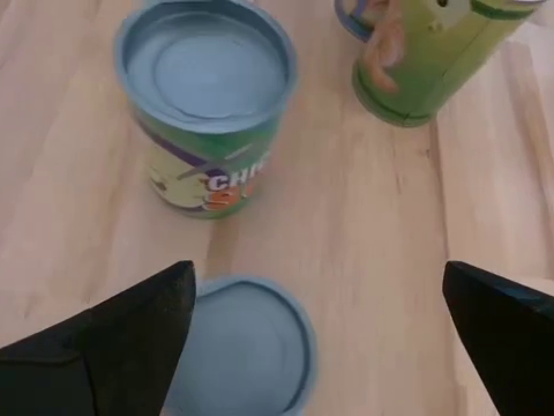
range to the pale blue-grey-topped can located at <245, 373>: 14 centimetres
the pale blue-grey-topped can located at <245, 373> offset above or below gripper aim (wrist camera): 5 centimetres down
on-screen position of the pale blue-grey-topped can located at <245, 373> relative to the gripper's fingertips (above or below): below
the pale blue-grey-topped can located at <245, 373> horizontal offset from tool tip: 3 centimetres left
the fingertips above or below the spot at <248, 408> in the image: above
